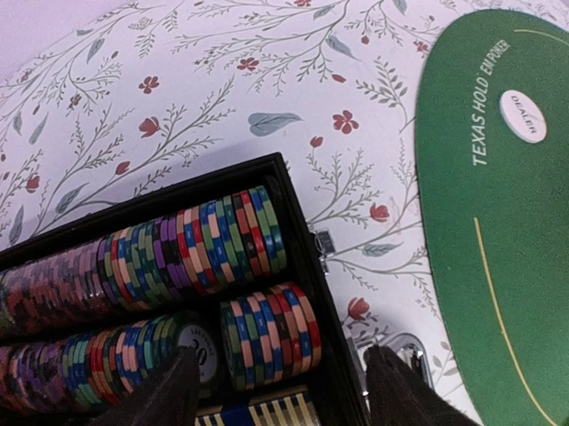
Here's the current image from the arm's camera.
In end-effector terms, how much left/right and up/down until the tool tip points at the black case at (332, 383)?
a) left by 2 centimeters; down by 2 centimeters
b) right by 2 centimeters; down by 2 centimeters
c) right by 2 centimeters; up by 2 centimeters
d) left by 2 centimeters; up by 2 centimeters
b
In end-effector terms, how much left/right and up/down until the tool tip points at the floral cloth at (169, 90)?
a) right by 8 centimeters; down by 8 centimeters
b) right by 8 centimeters; up by 8 centimeters
c) left by 8 centimeters; down by 8 centimeters
d) left by 8 centimeters; up by 8 centimeters
d
fingertips to the floral cloth at (169, 90), forward component along the approach axis only?
a) 30 centimeters
b) 7 centimeters
c) 61 centimeters
d) 15 centimeters
d
